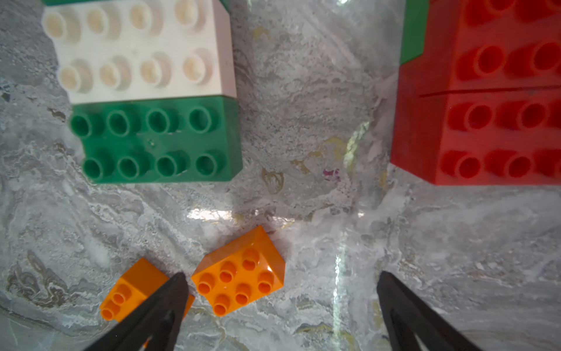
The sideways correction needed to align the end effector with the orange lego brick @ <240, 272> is 2.4 centimeters left.
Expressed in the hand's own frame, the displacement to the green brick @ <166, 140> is 4.7 centimeters left, 6.3 centimeters up and 1.4 centimeters forward.
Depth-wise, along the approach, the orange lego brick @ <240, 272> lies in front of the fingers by 1.7 centimeters.
